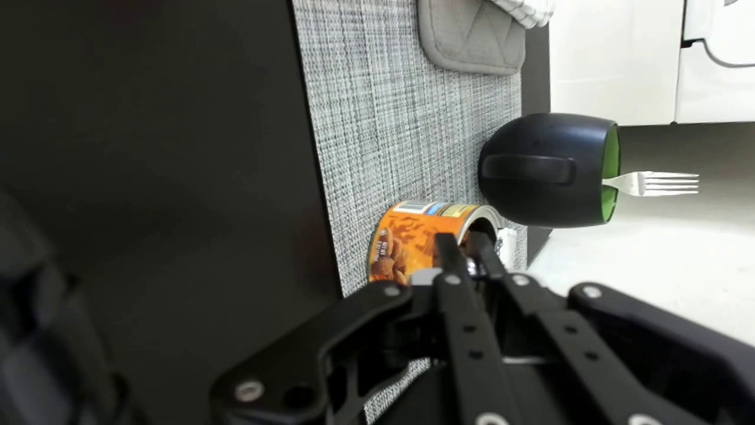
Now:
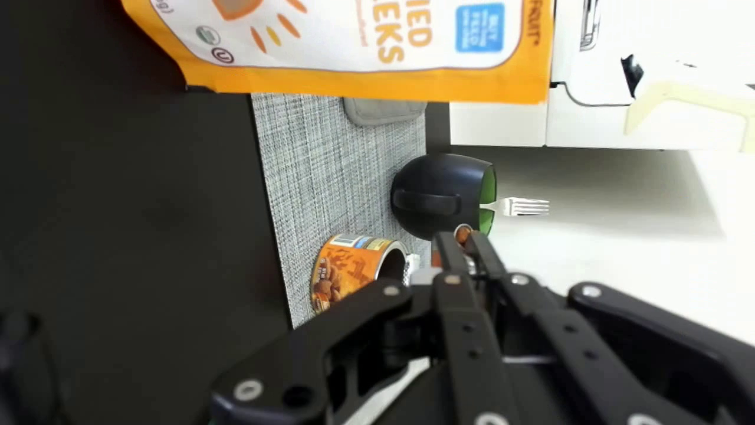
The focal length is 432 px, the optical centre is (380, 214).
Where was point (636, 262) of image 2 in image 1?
out of view
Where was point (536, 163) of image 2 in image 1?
[653, 156]
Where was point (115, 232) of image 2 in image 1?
[69, 135]
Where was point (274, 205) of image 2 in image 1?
[323, 147]
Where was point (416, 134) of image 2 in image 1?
[510, 98]
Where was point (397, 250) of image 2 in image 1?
[486, 220]
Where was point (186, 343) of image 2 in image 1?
[188, 318]
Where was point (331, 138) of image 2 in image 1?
[402, 76]
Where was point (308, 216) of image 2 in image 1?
[371, 172]
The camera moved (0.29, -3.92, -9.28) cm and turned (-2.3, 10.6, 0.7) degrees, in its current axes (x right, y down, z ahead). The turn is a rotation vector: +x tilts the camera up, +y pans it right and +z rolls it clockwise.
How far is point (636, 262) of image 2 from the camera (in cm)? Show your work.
Match in image 1: out of view, so can't triangulate
Depth ≈ 65.5 cm
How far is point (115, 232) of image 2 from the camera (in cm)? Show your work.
Match in image 1: (69, 135)
Lens distortion: small
Without the rotation = (69, 135) rotated by (2.3, -10.6, -0.7) degrees = (-78, 106)
Parallax in x = -78 - 115 = -193 px
Pixels from centre = -78 - 380 = -458 px
Depth = (focal length · move right - pixels from centre · move ahead) / parallax = (432 · 0.29 - (-458) · (-9.28)) / (-193) = (125.28 - 4250.24) / (-193) = -4124.96 / (-193) = 21.4 cm
